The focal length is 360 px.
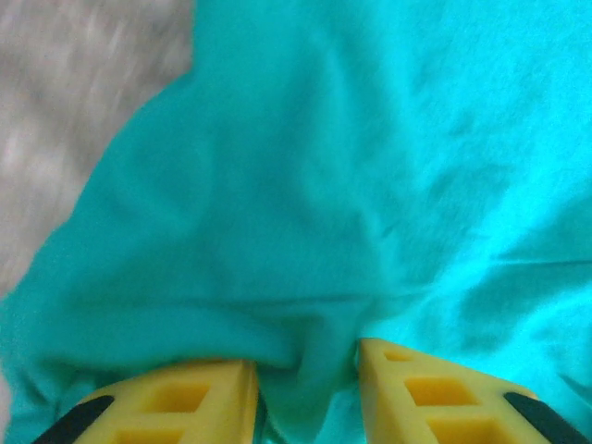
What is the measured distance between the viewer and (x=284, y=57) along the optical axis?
0.07m

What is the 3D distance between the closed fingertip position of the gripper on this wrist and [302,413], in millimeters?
14

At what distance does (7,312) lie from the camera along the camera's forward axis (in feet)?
0.23

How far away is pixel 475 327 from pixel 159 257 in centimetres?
8.4

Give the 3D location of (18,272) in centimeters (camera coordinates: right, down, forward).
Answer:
(-5.7, 1.0, 7.2)

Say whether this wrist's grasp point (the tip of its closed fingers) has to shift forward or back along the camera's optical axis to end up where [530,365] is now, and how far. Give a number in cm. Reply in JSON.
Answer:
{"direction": "forward", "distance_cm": 2.1}

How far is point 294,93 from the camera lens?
0.07 meters

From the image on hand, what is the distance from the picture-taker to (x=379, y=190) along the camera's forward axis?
0.08m

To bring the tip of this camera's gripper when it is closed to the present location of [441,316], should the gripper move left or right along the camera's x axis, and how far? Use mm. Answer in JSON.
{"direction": "right", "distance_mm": 36}

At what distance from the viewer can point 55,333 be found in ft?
0.23

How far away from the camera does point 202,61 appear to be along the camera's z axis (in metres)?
0.07

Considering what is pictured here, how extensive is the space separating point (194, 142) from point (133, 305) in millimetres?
35

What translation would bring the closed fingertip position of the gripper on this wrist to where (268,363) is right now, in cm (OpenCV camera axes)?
(-0.8, -0.5, -1.5)

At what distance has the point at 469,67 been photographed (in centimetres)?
7.9

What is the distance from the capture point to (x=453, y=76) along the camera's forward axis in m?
0.08

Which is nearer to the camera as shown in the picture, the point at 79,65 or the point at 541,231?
the point at 79,65

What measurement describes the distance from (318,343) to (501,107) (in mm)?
68

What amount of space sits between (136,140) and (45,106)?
0.056 ft

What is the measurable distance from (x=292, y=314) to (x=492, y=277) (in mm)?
57

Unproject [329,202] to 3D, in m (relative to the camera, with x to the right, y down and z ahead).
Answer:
(0.006, -0.004, 0.076)

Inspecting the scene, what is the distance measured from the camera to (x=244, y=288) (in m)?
0.08

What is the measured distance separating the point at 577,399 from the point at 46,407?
0.522 ft

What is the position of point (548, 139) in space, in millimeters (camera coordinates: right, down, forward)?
(62, -21, 90)
